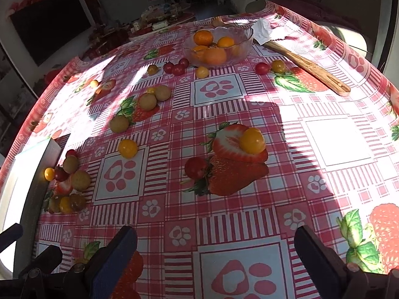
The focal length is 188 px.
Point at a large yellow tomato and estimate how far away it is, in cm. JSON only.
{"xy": [252, 140], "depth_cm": 16.4}
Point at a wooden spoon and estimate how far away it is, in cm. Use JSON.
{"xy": [308, 66], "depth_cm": 23.2}
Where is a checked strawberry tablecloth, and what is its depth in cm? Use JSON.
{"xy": [238, 216], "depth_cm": 15.0}
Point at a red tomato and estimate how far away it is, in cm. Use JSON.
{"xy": [196, 167], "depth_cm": 16.3}
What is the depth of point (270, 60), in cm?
26.9
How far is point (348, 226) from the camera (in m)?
0.124
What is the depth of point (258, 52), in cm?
28.9
